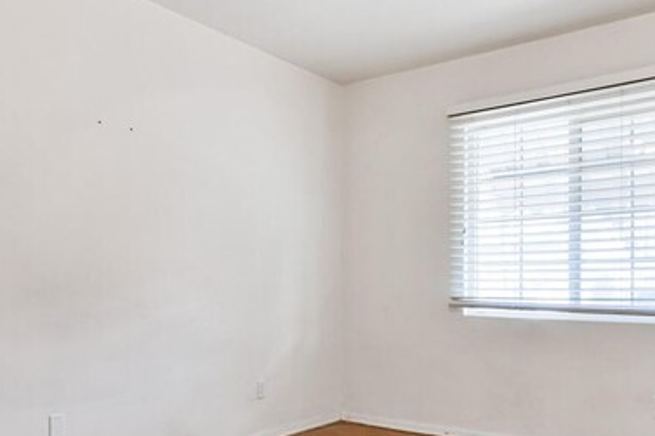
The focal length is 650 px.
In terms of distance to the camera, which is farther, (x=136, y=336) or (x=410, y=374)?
(x=410, y=374)

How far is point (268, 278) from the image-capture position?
4.19m

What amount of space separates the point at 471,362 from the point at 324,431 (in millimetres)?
1106

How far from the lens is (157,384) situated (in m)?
3.39

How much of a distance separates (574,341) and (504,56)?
5.99 feet

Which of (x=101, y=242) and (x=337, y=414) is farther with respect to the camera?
(x=337, y=414)

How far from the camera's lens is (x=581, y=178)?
387 cm

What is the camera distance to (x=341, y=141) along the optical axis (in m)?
4.95

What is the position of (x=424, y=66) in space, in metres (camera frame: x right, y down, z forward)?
(0.65, -1.00, 4.62)

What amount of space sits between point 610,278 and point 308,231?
76.4 inches

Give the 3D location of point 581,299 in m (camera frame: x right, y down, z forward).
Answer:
(1.45, 0.49, 3.79)

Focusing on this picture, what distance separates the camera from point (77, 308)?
3032mm

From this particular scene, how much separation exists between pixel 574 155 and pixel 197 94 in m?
2.21

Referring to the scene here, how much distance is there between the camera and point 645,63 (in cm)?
378

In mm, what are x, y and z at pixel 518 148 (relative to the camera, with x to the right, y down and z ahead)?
(1164, -401, 4141)

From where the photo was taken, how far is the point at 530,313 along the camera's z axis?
3984 mm

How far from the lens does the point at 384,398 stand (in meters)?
4.53

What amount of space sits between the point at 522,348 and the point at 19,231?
2.92 m

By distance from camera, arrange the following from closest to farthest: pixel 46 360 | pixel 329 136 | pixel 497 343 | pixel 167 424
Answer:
1. pixel 46 360
2. pixel 167 424
3. pixel 497 343
4. pixel 329 136

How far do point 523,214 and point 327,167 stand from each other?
4.77ft

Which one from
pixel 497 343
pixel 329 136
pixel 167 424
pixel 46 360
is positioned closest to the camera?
pixel 46 360

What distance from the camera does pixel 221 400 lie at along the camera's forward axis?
377 cm

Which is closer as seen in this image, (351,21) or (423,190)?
(351,21)
